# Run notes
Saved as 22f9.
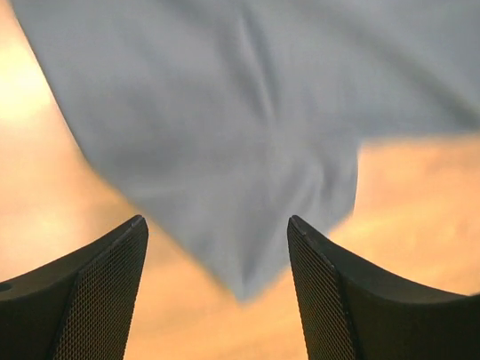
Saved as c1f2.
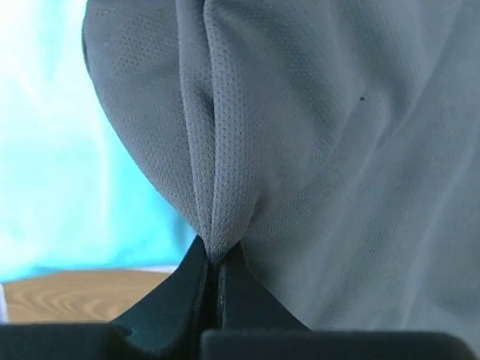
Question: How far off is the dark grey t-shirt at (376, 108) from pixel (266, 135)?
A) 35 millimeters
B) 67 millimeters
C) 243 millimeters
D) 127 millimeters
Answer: B) 67 millimeters

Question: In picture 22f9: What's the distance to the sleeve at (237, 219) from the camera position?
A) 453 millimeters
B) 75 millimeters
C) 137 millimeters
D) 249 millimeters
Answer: D) 249 millimeters

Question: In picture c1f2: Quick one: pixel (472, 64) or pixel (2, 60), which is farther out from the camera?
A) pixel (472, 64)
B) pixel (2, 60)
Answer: B) pixel (2, 60)

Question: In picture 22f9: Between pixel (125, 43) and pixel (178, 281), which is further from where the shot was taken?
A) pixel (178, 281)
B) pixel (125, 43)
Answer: A) pixel (178, 281)

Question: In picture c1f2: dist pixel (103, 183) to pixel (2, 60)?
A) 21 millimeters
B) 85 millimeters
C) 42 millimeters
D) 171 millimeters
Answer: B) 85 millimeters

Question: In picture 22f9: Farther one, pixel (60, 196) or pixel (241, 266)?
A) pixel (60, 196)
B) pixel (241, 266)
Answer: B) pixel (241, 266)

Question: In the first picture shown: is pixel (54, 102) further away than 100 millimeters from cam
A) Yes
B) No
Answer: A) Yes

